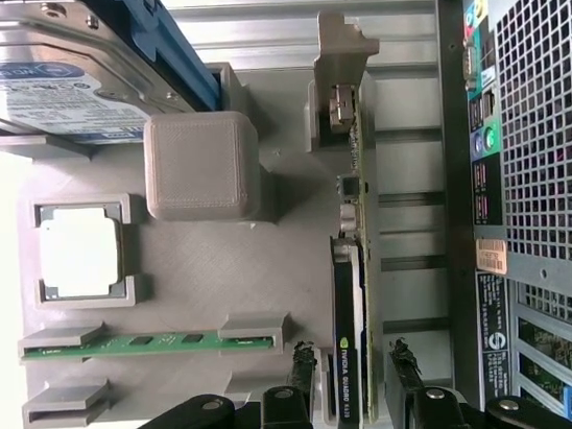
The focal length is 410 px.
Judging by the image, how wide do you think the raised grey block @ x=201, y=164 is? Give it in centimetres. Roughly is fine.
3 cm
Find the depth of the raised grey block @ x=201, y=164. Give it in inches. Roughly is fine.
4 in
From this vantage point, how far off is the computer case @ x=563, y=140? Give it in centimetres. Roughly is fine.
15 cm
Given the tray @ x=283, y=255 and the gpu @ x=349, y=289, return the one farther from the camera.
The tray
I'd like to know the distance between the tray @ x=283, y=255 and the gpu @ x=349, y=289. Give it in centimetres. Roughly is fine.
8 cm
